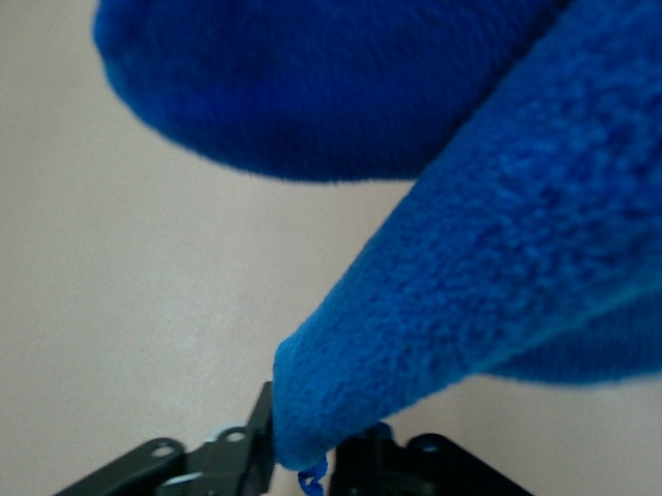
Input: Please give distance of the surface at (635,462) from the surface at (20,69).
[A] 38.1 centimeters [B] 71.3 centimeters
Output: [B] 71.3 centimeters
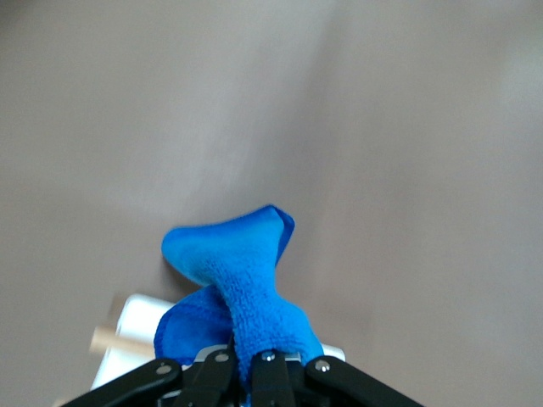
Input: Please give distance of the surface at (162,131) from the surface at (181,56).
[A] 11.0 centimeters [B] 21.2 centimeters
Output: [A] 11.0 centimeters
